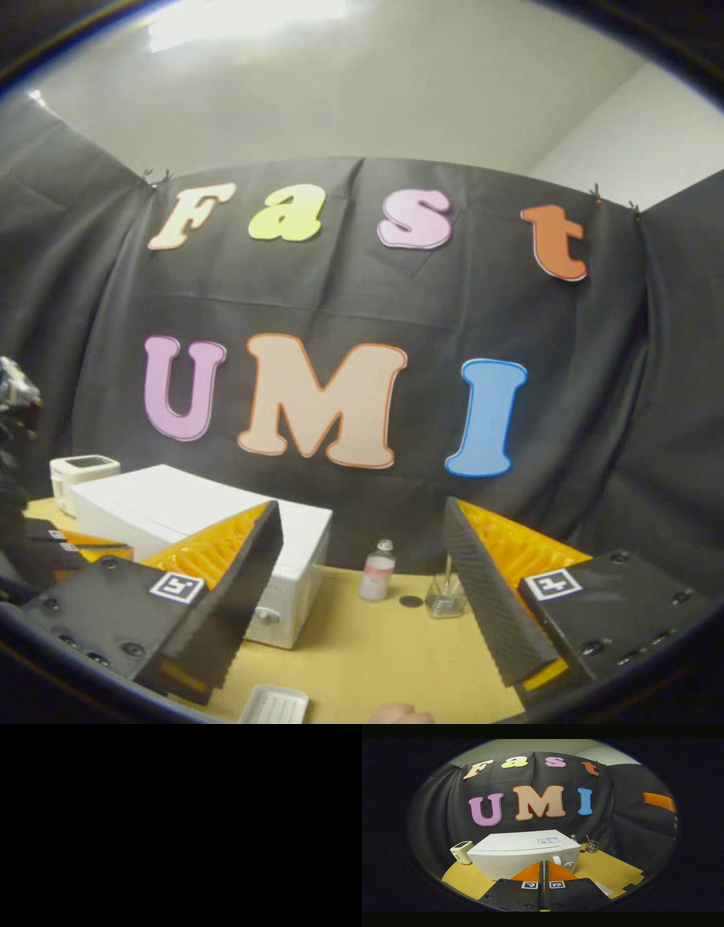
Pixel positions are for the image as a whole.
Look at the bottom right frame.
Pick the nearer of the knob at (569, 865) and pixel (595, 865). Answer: The knob at (569, 865).
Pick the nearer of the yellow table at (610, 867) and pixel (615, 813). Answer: The yellow table at (610, 867).
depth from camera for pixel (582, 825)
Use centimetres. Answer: Approximately 70.2 cm.
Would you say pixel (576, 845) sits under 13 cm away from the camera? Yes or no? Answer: No.
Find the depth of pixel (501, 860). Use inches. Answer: Approximately 9.6 in.
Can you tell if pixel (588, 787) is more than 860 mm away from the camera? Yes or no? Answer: No.
